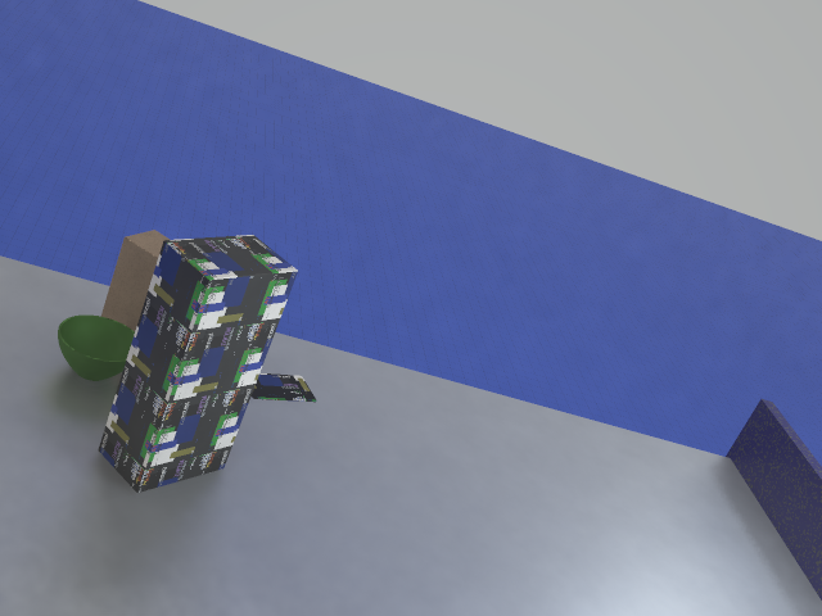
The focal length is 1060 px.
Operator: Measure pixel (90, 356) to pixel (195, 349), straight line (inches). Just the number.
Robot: 10.7
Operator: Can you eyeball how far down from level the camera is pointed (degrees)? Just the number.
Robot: 24
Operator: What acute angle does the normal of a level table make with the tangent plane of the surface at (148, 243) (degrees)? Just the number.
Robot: 89
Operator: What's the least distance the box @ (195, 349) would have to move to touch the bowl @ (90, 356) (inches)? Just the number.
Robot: 3.0
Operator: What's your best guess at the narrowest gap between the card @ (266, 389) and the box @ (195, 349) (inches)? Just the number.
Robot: 4.8
